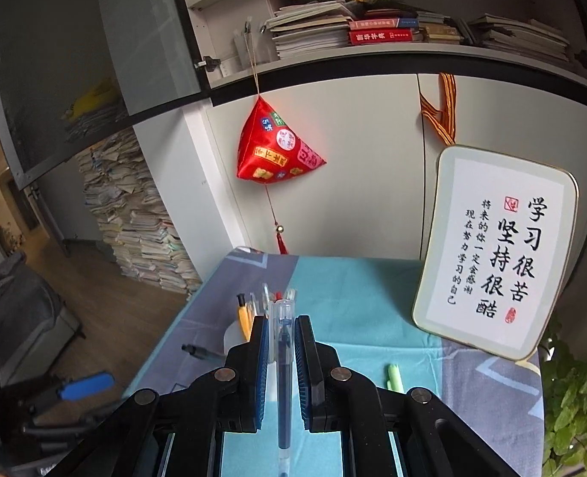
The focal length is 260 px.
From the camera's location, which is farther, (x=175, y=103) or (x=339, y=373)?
(x=175, y=103)

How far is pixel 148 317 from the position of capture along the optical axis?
1.201 m

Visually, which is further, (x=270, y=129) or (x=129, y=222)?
(x=129, y=222)

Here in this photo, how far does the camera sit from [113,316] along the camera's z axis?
1245mm

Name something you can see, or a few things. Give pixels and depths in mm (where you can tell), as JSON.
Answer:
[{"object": "cup", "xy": [234, 335], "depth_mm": 270}, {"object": "clear blue-ink pen", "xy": [283, 391]}]

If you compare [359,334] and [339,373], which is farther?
[359,334]

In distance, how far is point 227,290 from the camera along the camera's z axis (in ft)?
1.545

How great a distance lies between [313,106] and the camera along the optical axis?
0.532 meters

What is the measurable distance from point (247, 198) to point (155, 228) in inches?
23.24

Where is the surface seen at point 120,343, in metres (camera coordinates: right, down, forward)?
(-0.895, 0.532, 1.068)

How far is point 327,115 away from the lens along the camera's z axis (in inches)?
21.03

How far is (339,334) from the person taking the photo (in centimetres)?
34.7

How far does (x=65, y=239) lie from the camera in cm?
267.3

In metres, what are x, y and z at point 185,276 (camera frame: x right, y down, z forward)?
(-0.510, 0.177, 1.164)

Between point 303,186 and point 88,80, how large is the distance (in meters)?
1.219

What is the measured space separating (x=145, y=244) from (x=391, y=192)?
1.160m

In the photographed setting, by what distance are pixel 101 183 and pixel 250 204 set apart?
3.113 feet

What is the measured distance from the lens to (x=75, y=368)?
0.934m
